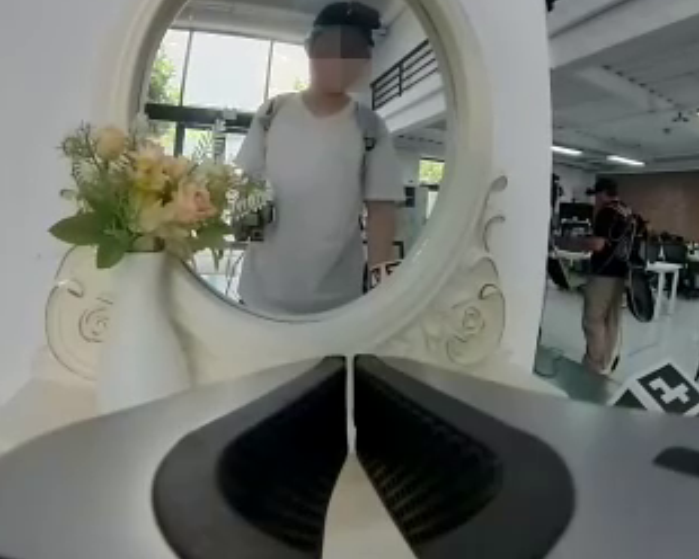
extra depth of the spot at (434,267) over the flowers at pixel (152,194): 0.220 m
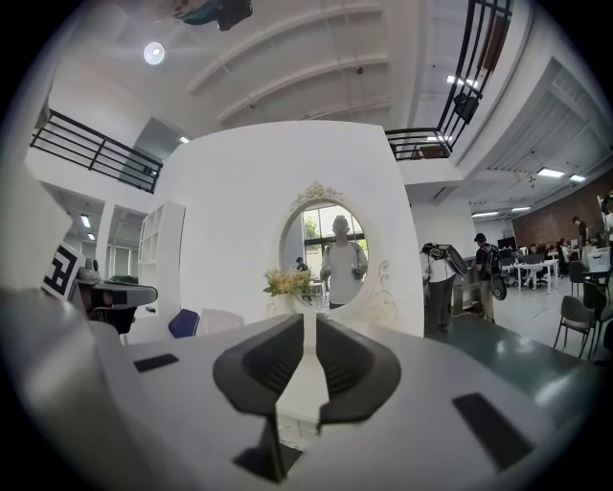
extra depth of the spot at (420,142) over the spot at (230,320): 1.257 m
